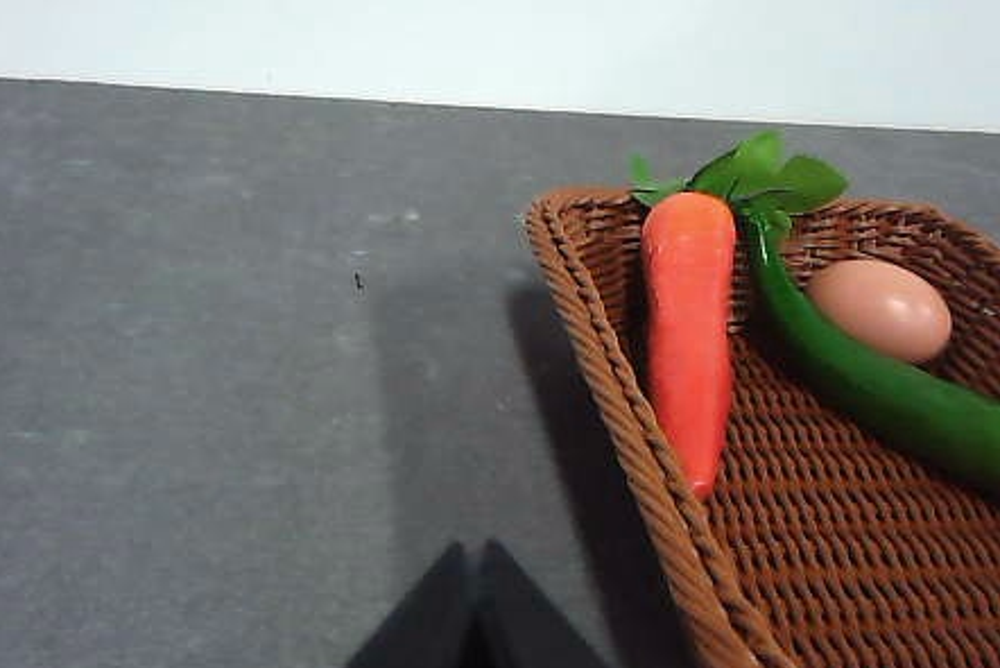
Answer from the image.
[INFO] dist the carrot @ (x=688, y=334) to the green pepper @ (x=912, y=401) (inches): 3.3
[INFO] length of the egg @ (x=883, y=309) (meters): 0.056
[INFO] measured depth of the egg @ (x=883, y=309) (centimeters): 41.1
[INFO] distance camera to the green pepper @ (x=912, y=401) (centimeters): 36.8
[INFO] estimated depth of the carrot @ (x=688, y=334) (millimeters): 367
